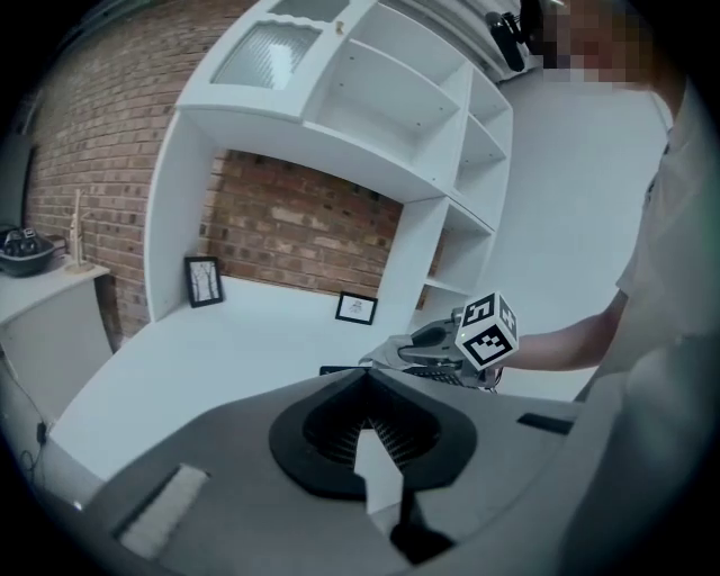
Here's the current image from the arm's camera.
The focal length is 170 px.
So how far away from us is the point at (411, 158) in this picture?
22.7 inches
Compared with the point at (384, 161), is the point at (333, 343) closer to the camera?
no
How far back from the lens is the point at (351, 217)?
25.9 inches
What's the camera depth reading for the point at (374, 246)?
28.7 inches
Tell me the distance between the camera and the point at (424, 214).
20.1 inches
